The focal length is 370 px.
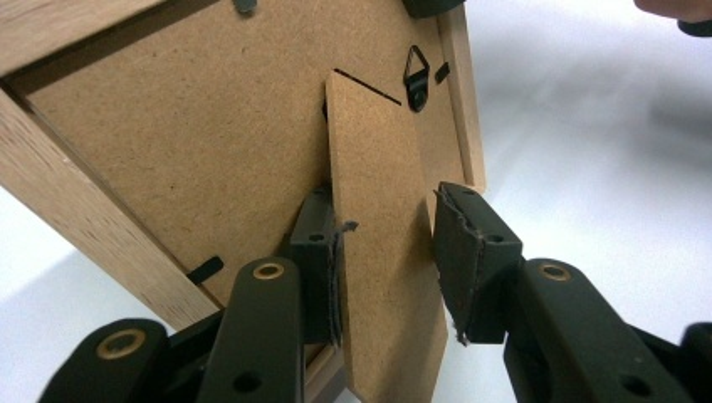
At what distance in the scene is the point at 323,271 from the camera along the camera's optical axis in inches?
2.78

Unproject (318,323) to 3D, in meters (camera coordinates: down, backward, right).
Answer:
(0.024, -0.071, -0.007)

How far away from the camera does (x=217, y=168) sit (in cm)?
8.0

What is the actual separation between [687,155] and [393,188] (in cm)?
19.0

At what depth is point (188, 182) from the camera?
0.08 metres

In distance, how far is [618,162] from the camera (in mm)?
189

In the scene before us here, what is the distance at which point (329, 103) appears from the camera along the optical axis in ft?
0.30

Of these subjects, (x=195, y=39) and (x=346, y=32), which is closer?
(x=195, y=39)

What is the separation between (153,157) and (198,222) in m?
0.02

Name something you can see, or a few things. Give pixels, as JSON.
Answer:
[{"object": "hanger", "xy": [415, 78]}]

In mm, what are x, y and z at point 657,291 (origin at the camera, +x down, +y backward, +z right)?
(38, -152, 126)

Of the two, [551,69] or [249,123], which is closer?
[249,123]

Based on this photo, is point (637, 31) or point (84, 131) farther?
point (637, 31)

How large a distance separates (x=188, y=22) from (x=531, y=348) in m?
0.09

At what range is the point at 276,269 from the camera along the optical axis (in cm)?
6.9

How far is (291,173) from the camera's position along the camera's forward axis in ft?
0.31

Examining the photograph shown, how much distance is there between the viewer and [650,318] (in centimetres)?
14.6

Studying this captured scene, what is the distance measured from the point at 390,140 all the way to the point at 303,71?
0.03m
